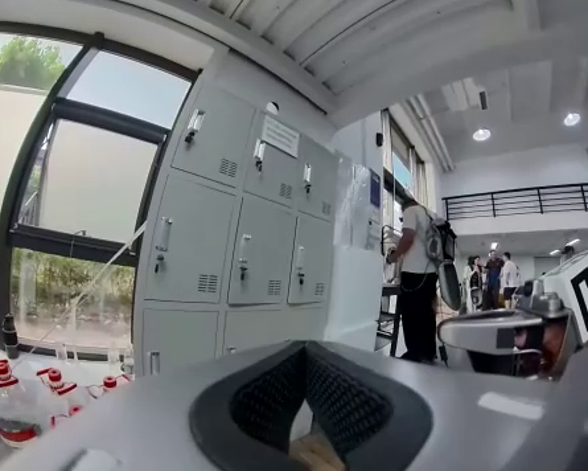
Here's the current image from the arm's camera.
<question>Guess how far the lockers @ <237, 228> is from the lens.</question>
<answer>77.5 centimetres</answer>
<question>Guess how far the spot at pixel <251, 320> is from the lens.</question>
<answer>77.7 centimetres</answer>
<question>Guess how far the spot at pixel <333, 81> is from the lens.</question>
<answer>180.4 centimetres</answer>
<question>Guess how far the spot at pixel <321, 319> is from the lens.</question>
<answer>104.7 centimetres</answer>
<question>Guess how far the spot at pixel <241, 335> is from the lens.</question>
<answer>74.1 centimetres</answer>
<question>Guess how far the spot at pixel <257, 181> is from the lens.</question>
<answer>85.2 centimetres</answer>
